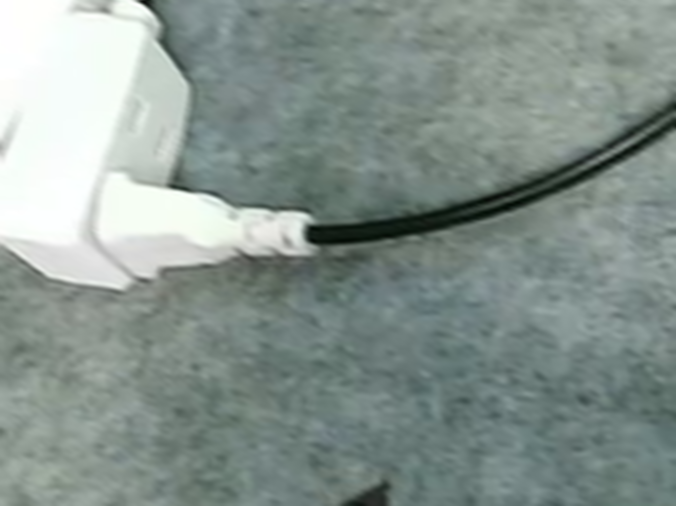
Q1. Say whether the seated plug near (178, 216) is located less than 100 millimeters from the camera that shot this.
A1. No.

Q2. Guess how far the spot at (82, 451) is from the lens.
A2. Around 223 millimeters.

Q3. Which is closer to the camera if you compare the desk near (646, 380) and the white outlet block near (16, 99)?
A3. The desk.

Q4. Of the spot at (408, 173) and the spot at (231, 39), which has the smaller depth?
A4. The spot at (408, 173).

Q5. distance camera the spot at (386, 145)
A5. Around 220 millimeters.

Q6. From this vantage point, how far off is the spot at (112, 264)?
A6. Around 225 millimeters.

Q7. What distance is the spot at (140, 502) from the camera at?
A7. Around 213 millimeters.

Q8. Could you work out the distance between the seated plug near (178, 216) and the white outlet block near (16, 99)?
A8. Around 44 millimeters.

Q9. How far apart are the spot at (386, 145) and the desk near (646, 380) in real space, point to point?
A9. Around 70 millimeters.

